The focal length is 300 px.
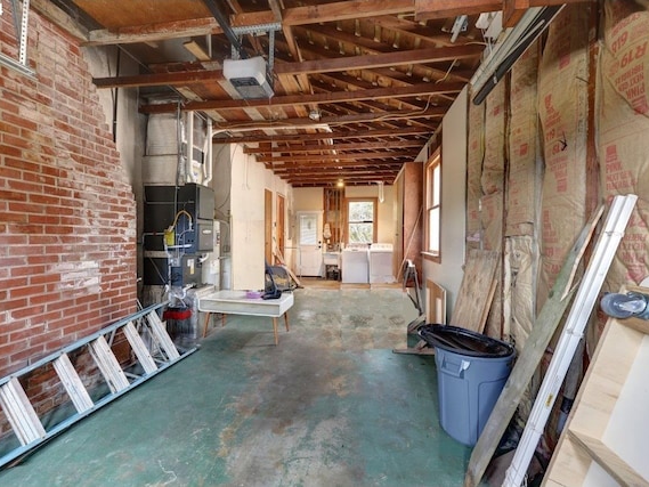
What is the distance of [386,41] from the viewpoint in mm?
2660

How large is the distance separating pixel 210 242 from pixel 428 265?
3.28m

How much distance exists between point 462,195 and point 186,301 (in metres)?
3.32

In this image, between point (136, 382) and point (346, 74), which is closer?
point (136, 382)

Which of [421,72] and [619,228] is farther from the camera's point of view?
[421,72]

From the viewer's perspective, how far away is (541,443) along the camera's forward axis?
67.7 inches

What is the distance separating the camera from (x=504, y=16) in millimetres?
1470

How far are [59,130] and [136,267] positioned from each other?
1.38 meters

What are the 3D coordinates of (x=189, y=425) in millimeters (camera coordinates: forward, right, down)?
(1979, -912, 1233)

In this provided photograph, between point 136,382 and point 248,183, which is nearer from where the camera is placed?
point 136,382

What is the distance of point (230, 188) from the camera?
4.78 metres

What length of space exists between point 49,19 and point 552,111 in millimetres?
3325

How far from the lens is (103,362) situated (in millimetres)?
2283

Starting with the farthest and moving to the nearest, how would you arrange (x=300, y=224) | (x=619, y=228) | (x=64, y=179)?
(x=300, y=224)
(x=64, y=179)
(x=619, y=228)

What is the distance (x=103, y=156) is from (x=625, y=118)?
134 inches

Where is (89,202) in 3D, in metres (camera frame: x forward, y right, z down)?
(2.36, -1.92, -0.33)

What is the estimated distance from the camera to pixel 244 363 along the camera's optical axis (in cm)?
297

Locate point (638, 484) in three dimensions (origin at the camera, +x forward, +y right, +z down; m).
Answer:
(0.94, 0.95, 0.73)

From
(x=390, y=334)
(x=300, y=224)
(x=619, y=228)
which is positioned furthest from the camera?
(x=300, y=224)

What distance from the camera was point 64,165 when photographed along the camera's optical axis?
2148mm

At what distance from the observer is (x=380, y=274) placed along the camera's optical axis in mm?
7355

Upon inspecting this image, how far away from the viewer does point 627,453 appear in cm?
107

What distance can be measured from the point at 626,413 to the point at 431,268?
348 cm
